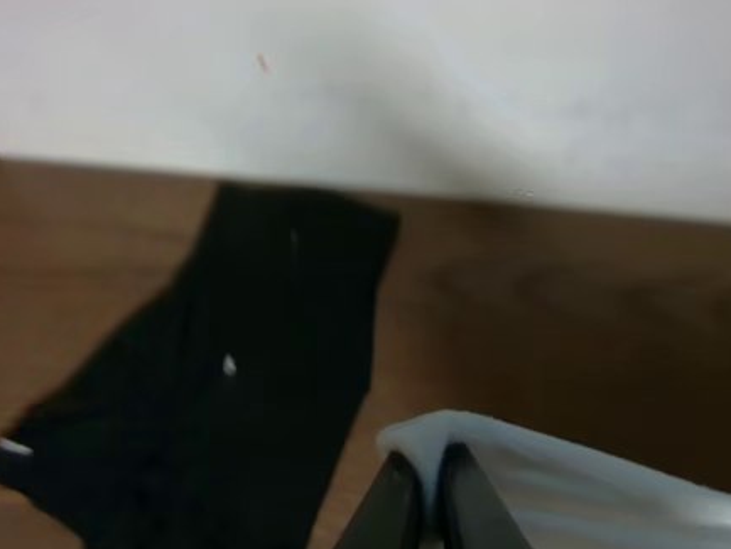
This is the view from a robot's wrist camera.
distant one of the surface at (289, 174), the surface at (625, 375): the surface at (289, 174)
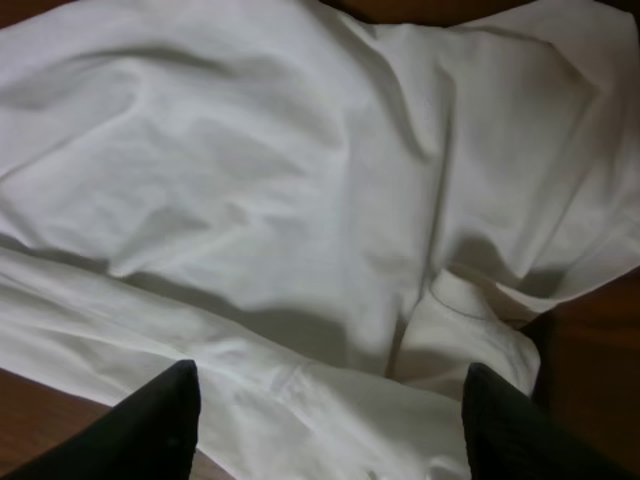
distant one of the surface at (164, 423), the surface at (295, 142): the surface at (295, 142)
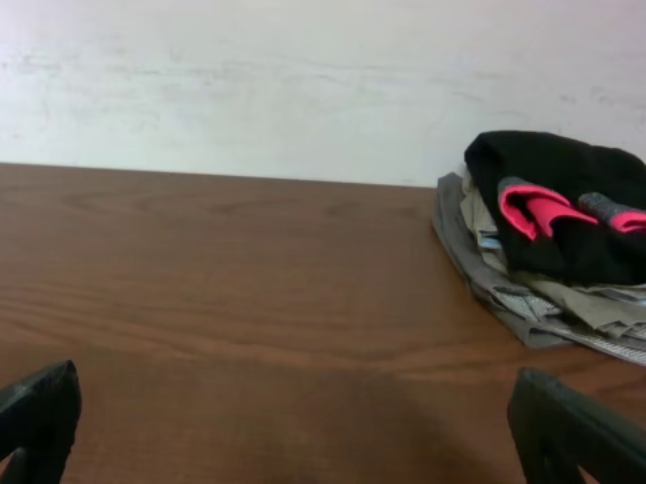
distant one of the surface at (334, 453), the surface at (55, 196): the surface at (55, 196)
